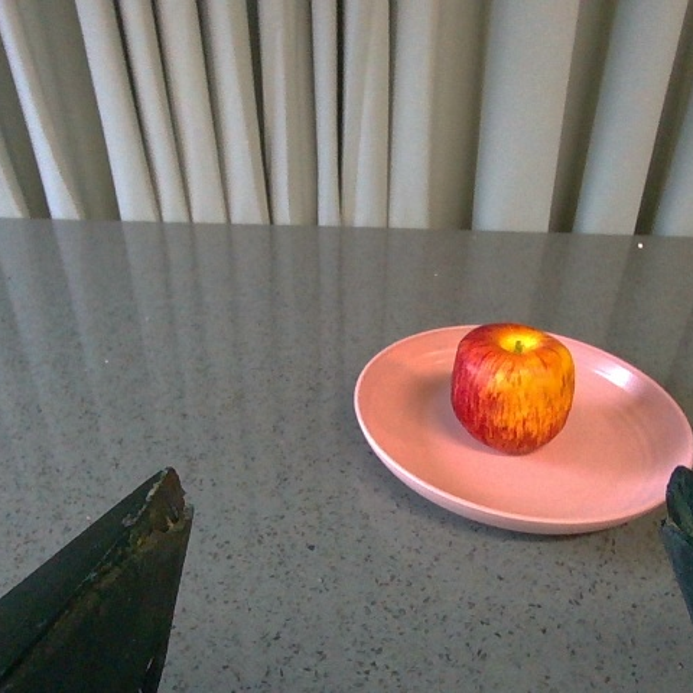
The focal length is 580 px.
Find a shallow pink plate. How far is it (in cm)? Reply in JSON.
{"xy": [599, 475], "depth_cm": 32.4}
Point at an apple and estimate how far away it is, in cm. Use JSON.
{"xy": [513, 383], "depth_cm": 30.5}
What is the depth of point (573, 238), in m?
0.706
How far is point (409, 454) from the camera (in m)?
0.333
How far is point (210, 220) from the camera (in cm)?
73.7
